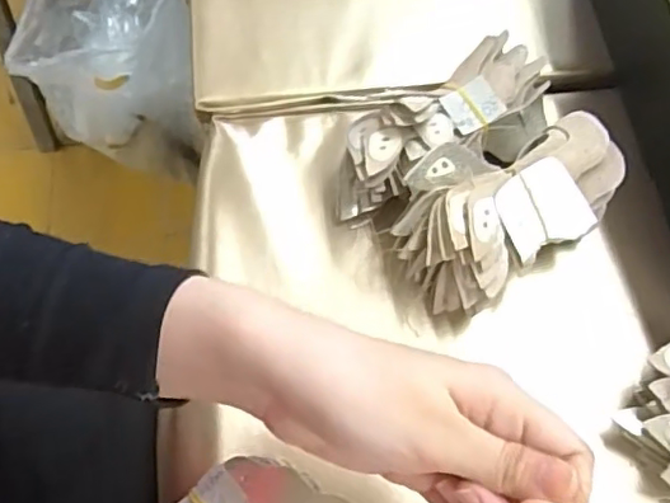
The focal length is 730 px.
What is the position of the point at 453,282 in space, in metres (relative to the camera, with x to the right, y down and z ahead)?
(0.067, 0.018, 0.409)

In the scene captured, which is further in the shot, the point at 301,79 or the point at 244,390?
the point at 301,79

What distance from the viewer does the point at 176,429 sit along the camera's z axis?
0.452m

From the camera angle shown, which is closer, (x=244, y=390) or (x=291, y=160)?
(x=244, y=390)

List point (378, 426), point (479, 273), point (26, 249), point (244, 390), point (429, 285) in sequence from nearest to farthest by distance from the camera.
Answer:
1. point (378, 426)
2. point (244, 390)
3. point (26, 249)
4. point (479, 273)
5. point (429, 285)

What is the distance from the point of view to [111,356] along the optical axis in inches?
12.15

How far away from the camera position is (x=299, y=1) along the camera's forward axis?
0.506 meters

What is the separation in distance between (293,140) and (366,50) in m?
0.082

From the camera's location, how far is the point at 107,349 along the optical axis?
308 mm

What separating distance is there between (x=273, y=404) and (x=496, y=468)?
8.6cm

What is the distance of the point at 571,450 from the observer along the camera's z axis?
26.3 centimetres

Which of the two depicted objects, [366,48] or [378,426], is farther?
[366,48]

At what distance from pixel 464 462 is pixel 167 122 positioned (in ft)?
1.675

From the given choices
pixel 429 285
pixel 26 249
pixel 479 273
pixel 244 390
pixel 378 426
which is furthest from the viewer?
pixel 429 285

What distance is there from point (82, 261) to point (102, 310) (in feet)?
0.095

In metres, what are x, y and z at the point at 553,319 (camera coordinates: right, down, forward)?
(0.137, 0.042, 0.450)

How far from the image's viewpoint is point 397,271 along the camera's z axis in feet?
1.382

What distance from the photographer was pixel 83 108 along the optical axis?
629 millimetres

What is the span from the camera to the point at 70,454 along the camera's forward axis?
45.5 centimetres

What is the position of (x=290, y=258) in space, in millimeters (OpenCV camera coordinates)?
(-26, 4, 433)

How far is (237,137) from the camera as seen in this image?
47.0 cm

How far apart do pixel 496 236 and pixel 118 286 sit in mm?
193

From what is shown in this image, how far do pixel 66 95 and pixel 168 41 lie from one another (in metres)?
0.116
